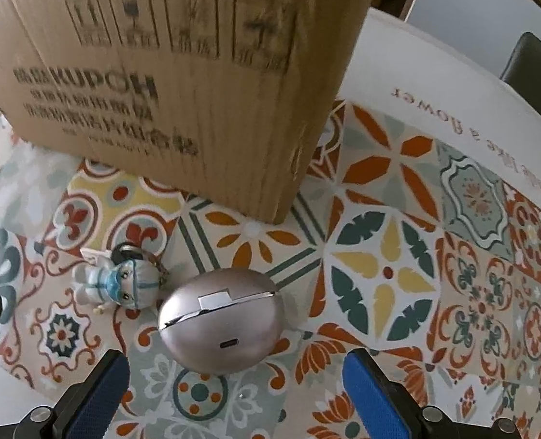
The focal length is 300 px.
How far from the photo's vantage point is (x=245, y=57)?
0.082 meters

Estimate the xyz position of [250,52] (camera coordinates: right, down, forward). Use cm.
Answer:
(-0.4, -5.1, 7.9)

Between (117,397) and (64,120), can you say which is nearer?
(117,397)

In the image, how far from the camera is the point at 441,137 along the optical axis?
0.823ft

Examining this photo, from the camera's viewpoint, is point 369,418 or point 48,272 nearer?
point 369,418

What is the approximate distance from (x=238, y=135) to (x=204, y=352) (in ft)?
0.315

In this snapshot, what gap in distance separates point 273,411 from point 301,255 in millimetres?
91

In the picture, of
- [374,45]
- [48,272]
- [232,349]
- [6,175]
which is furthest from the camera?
[374,45]

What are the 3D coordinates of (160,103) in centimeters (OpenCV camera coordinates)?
(-4.3, -5.0, 11.2)

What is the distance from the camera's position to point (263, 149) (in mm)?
119

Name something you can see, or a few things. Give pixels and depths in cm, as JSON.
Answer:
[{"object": "small white-and-blue figurine keychain", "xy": [117, 282], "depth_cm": 13.1}, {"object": "silver egg-shaped case", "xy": [222, 323], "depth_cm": 12.6}]

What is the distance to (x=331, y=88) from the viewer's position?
0.089 metres

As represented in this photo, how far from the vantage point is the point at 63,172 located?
7.27 inches

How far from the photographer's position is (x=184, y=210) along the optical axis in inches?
7.12

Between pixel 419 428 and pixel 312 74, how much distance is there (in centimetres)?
10.5

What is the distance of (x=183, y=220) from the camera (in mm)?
178

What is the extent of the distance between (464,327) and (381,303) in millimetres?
75

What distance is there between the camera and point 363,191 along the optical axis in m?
0.205
